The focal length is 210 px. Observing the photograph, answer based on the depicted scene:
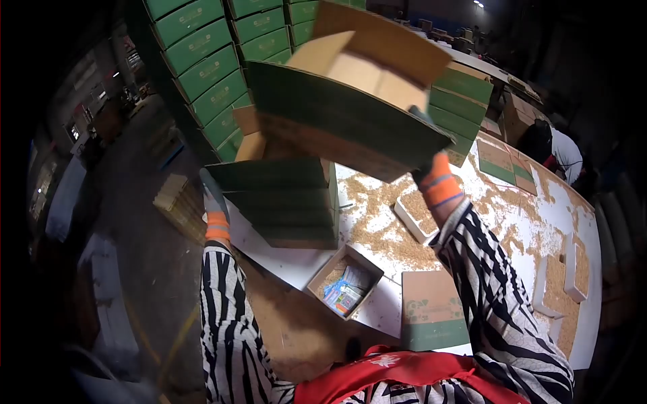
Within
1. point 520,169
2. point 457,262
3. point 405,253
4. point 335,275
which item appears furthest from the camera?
point 520,169

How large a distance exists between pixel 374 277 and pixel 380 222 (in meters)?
0.260

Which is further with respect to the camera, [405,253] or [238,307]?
[405,253]

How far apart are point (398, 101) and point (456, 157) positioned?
77.6 centimetres

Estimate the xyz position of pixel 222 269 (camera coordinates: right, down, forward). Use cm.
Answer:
(-21.6, 11.1, 31.2)

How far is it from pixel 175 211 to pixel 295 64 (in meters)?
1.586

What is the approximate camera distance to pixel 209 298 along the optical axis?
272 mm

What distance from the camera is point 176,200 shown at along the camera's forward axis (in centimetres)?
117.5

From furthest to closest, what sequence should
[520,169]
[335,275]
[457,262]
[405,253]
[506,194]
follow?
1. [520,169]
2. [506,194]
3. [405,253]
4. [335,275]
5. [457,262]

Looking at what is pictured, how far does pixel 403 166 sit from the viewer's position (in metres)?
0.294

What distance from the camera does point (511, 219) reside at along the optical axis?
0.777m

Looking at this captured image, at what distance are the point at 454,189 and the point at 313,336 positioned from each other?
1.389 metres

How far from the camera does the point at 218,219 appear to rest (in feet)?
1.173

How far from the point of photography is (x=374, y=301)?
0.624 metres

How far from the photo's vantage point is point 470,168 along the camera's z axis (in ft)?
3.069

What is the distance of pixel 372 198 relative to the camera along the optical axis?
84.1cm

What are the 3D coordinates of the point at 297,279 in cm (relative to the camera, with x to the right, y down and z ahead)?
(-15.7, 24.7, 66.6)

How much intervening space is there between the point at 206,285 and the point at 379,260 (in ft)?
1.815

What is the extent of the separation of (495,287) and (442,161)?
0.209 metres

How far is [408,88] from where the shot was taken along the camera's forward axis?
30.7cm

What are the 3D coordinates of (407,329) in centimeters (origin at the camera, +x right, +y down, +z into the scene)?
(20.4, 39.4, 56.2)

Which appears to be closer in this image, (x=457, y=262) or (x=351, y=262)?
(x=457, y=262)

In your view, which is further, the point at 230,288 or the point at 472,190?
the point at 472,190
